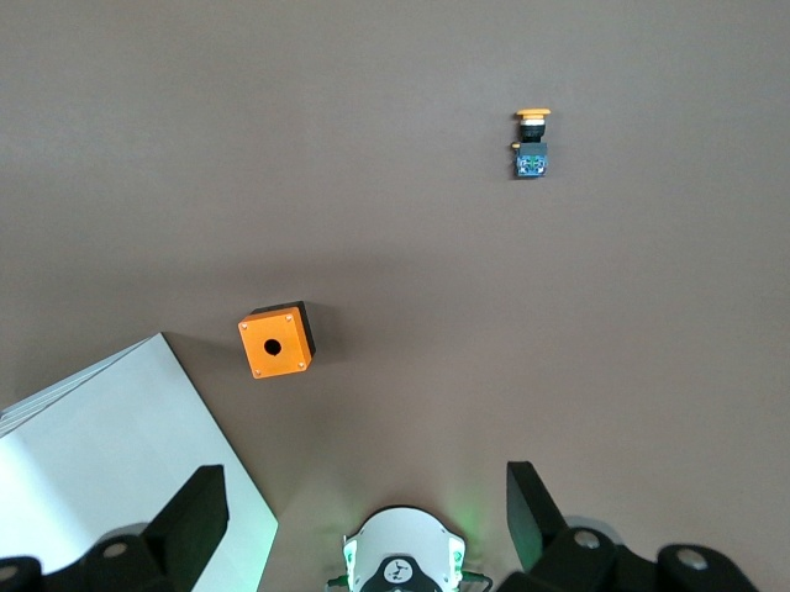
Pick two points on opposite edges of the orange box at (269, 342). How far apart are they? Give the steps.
Actual span ≈ 8.3 cm
Edge pixels: (245, 347), (310, 334)
Span in the image = √((310 - 245)² + (347 - 334)²) = 66 px
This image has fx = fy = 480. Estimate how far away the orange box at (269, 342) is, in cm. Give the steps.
Distance = focal length · actual span / span in the image = 480 · 8.3 / 66 = 60.4 cm
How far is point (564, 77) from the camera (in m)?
0.560
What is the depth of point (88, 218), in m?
0.631
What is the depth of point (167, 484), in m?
0.550
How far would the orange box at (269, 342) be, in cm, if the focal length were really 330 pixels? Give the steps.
Distance = focal length · actual span / span in the image = 330 · 8.3 / 66 = 41.5 cm
